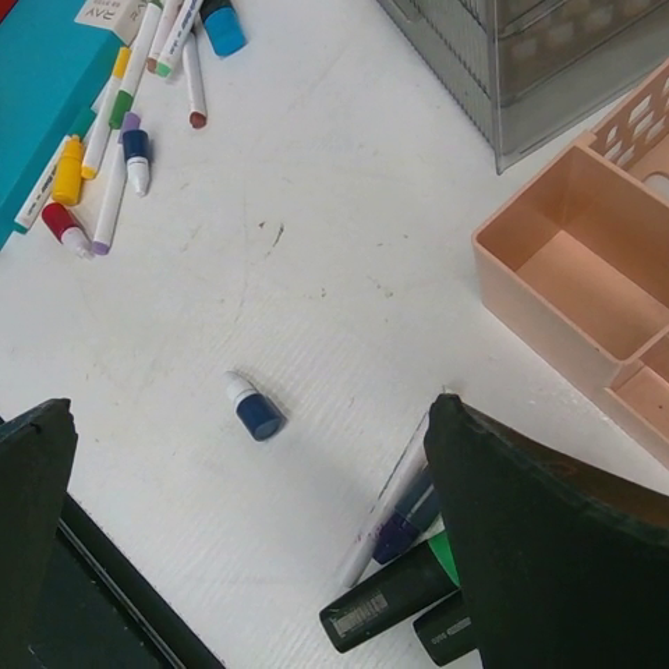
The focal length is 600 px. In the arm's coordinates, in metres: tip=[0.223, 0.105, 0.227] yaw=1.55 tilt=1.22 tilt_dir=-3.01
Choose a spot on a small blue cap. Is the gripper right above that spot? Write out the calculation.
Small blue cap: pixel (259, 414)
Where the gripper would land: (399, 478)
Gap right in the image ~ -0.078 m
Gap up in the image ~ 0.040 m
Image right, in the arm's axes = (cos(yaw), sin(yaw)) = (cos(1.55), sin(1.55)) = (0.021, 1.000)
Image up, in the arm's axes = (-sin(yaw), cos(yaw)) = (-1.000, 0.021)
Move = gap right * image right + gap up * image up = -0.078 * (0.021, 1.000) + 0.040 * (-1.000, 0.021) = (-0.042, -0.077) m
New position = tip + move = (0.223, 0.105) + (-0.042, -0.077) = (0.181, 0.028) m
Length of the move = sqrt((-0.042)**2 + (-0.077)**2) = 0.088 m
Lined up (within 0.02 m)? 0.088 >= 0.02, so no
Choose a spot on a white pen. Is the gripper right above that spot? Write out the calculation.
White pen: pixel (198, 112)
Where the gripper would land: (399, 478)
Gap right in the image ~ -0.129 m
Gap up in the image ~ 0.278 m
Image right, in the arm's axes = (cos(yaw), sin(yaw)) = (cos(1.55), sin(1.55)) = (0.021, 1.000)
Image up, in the arm's axes = (-sin(yaw), cos(yaw)) = (-1.000, 0.021)
Move = gap right * image right + gap up * image up = -0.129 * (0.021, 1.000) + 0.278 * (-1.000, 0.021) = (-0.281, -0.123) m
New position = tip + move = (0.223, 0.105) + (-0.281, -0.123) = (-0.058, -0.018) m
Length of the move = sqrt((-0.281)**2 + (-0.123)**2) = 0.307 m
Lined up (within 0.02 m)? 0.307 >= 0.02, so no
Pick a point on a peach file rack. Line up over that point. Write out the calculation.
Peach file rack: pixel (661, 251)
Where the gripper would land: (399, 478)
Gap right in the image ~ 0.134 m
Gap up in the image ~ 0.094 m
Image right, in the arm's axes = (cos(yaw), sin(yaw)) = (cos(1.55), sin(1.55)) = (0.021, 1.000)
Image up, in the arm's axes = (-sin(yaw), cos(yaw)) = (-1.000, 0.021)
Move = gap right * image right + gap up * image up = 0.134 * (0.021, 1.000) + 0.094 * (-1.000, 0.021) = (-0.091, 0.136) m
New position = tip + move = (0.223, 0.105) + (-0.091, 0.136) = (0.132, 0.241) m
Length of the move = sqrt((-0.091)**2 + 0.136**2) = 0.164 m
Lined up to begin with (within 0.02 m)? 0.164 >= 0.02, so no
